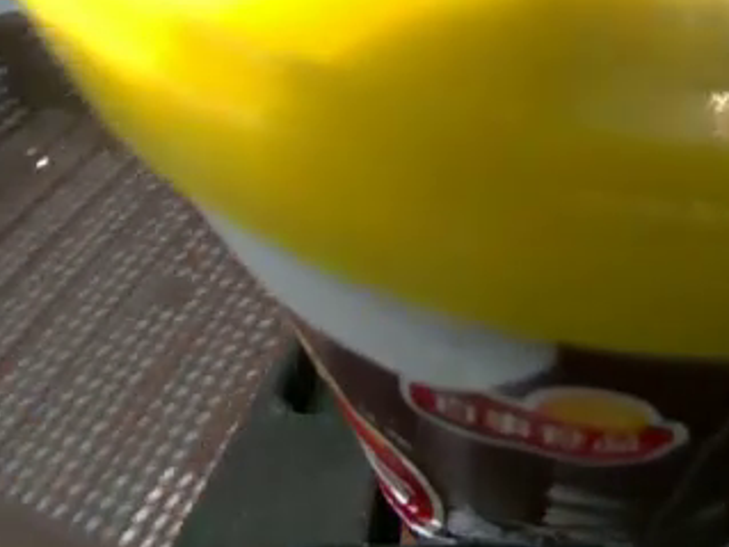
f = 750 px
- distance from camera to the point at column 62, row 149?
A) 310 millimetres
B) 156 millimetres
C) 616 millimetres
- C
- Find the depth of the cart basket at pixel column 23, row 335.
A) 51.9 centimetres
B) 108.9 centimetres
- A
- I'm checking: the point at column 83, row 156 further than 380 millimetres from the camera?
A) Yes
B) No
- A
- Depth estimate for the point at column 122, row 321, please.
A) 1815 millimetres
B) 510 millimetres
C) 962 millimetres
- B
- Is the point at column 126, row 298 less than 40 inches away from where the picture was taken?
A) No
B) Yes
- B
